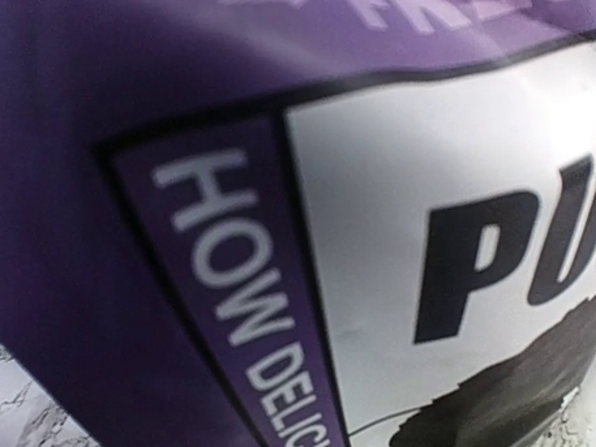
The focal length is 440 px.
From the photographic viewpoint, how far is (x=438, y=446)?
0.254ft

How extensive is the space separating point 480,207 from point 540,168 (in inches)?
0.44

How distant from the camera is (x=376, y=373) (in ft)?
0.196

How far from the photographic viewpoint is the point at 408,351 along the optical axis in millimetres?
59

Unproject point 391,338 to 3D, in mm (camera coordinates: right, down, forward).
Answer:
(13, 15, 57)

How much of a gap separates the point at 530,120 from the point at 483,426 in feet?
0.211

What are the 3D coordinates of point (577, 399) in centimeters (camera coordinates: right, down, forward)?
(14.4, 8.8, 18.2)

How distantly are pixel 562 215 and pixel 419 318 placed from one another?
26mm

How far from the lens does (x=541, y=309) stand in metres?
0.064

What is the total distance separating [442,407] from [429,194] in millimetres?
42

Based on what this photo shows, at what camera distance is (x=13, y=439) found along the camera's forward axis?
0.198 m

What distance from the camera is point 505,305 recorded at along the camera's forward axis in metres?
0.060

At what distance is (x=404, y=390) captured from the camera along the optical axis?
6.3 centimetres

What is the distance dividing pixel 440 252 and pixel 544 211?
17 mm

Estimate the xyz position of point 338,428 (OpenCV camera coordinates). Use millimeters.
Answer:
(6, 32, 64)

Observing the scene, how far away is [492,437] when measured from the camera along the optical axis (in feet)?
0.287

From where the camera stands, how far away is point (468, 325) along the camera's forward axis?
59 mm
